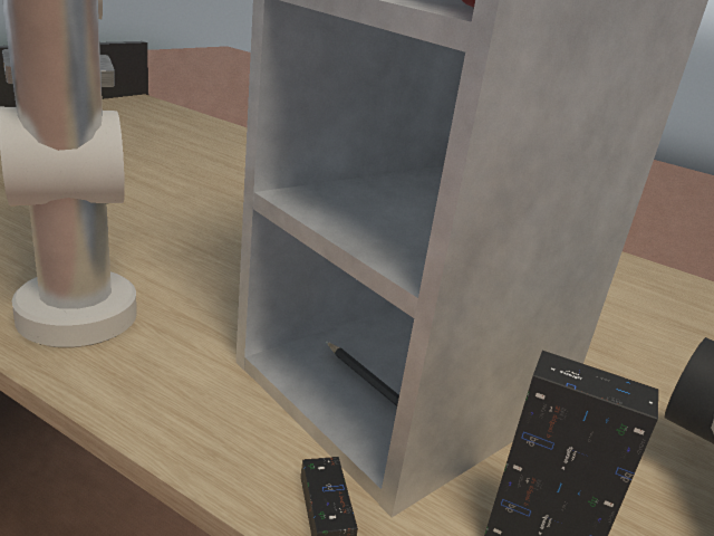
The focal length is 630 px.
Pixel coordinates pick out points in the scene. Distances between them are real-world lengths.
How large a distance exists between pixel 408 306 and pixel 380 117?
0.902ft

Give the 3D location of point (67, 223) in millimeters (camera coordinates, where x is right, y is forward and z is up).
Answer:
(-294, 656, 45)

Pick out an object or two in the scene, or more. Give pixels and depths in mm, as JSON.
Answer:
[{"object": "pencil", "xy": [365, 374], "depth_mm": 672}, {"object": "box", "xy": [327, 498], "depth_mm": 520}]

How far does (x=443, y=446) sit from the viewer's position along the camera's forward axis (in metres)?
0.54

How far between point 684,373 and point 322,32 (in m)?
0.46

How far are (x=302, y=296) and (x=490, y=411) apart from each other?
0.25 m

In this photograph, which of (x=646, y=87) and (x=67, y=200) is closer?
(x=646, y=87)

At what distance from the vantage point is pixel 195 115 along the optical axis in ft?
5.23

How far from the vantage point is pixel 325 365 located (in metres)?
0.69

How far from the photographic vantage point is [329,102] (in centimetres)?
61.6

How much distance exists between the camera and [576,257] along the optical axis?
1.826ft

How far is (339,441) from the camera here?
0.59m

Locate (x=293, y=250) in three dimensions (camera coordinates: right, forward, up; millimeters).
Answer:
(-66, 669, 18)

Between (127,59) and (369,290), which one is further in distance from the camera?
(127,59)

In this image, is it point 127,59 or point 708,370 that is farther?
point 127,59

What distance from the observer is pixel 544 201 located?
0.48 metres

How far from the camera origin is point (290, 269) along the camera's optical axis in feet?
2.22

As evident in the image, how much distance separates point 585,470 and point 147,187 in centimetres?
91.4
